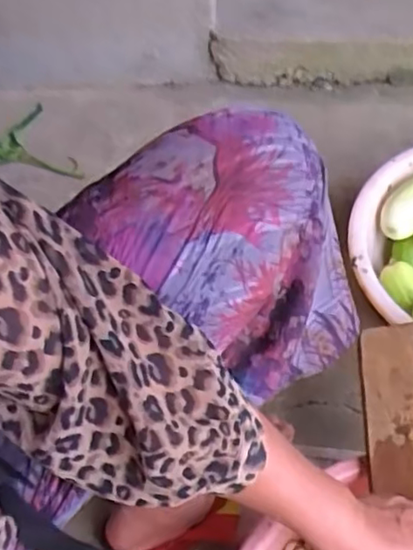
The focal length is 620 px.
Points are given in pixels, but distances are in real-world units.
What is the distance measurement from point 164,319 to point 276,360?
0.137m

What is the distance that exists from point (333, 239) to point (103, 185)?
0.182 m

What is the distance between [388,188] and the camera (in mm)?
834

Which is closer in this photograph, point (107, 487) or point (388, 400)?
point (107, 487)

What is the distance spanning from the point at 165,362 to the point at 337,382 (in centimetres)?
46.2

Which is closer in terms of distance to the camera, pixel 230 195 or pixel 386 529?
pixel 230 195

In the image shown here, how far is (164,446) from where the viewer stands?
13.83 inches

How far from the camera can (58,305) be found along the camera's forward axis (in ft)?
1.055

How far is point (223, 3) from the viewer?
113.3 cm

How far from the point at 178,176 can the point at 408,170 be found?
0.543 m

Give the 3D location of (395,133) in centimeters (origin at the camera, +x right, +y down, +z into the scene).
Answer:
(34.3, -25.1, 112.6)

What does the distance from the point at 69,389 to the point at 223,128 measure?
0.200m

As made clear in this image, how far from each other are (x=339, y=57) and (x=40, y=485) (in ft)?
2.921

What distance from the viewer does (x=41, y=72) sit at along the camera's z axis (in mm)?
1198

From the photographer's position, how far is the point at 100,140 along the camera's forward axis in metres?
1.144

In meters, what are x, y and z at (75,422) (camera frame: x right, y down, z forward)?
(-0.074, 0.084, 0.351)

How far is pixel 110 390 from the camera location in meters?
0.359

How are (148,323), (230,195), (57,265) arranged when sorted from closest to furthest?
1. (57,265)
2. (148,323)
3. (230,195)

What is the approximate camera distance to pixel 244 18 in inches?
44.24

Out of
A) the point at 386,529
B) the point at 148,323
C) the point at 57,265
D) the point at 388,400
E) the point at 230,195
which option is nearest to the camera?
the point at 57,265

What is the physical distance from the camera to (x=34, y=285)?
0.314 meters

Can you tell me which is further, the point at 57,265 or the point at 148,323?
the point at 148,323

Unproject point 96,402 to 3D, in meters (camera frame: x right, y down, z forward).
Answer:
(-0.064, 0.075, 0.361)
